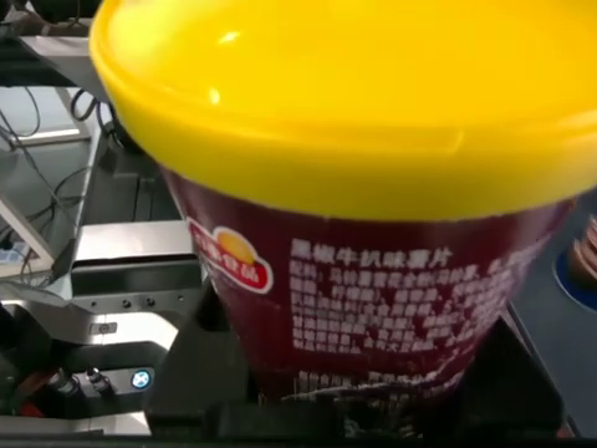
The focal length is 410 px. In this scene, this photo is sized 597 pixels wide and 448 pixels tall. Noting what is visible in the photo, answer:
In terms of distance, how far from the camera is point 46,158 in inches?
72.79

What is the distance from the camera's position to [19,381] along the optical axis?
30.2cm

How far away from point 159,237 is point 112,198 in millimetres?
93

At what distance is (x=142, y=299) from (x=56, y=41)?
0.922 feet

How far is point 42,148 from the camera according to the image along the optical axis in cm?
189.8

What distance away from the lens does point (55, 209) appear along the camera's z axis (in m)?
1.642

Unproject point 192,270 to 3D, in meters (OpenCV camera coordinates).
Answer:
(-0.117, 0.052, 0.454)

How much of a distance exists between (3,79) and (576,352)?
0.587m

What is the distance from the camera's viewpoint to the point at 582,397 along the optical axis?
26.8cm

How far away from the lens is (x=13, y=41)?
414mm

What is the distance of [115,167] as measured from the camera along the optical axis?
1.732 feet

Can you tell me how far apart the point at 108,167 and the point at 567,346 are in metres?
0.520

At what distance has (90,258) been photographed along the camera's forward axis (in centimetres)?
44.5

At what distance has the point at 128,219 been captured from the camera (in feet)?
1.615

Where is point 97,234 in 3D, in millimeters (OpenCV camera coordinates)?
(-228, 12, 466)

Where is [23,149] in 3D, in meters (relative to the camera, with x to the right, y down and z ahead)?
(-1.279, -0.344, 1.893)

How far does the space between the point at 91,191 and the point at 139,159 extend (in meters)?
0.071

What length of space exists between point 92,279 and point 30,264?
50.19 inches
